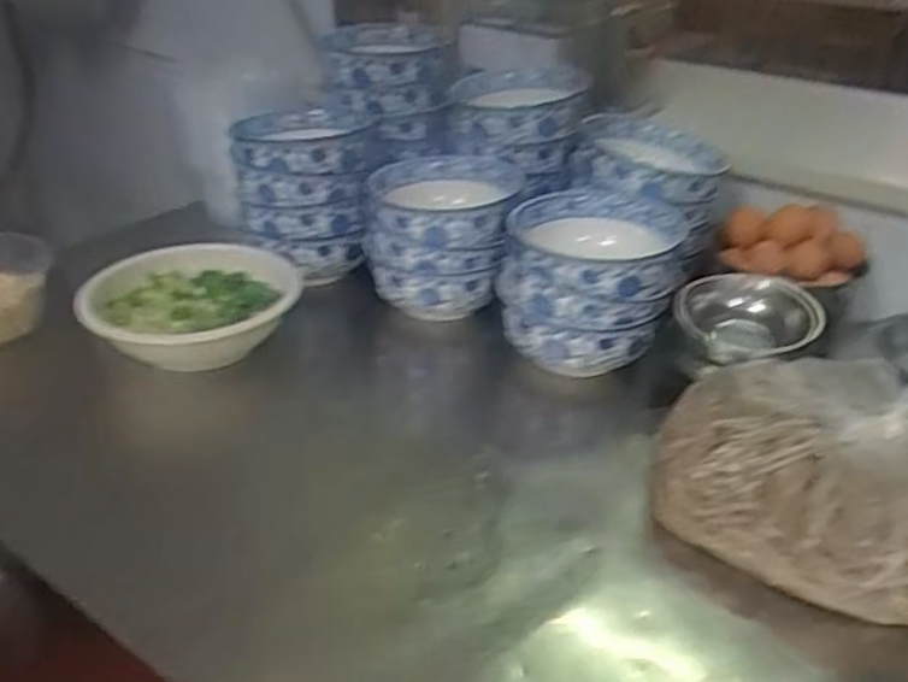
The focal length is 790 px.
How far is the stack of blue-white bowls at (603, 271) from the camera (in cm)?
80.8
